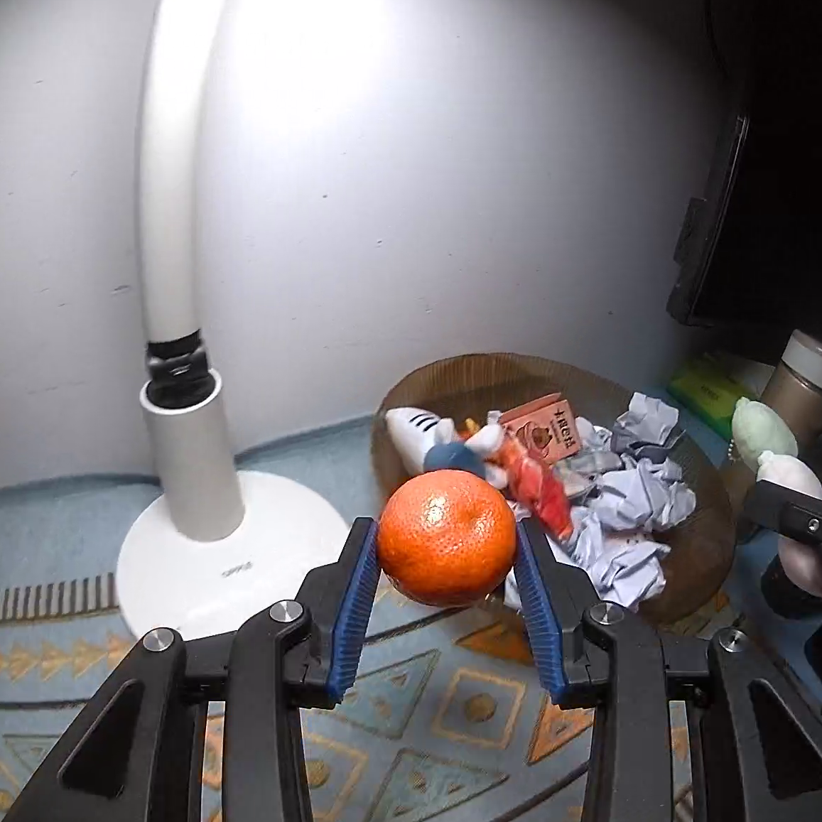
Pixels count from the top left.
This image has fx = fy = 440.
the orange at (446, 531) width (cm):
4
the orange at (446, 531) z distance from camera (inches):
4
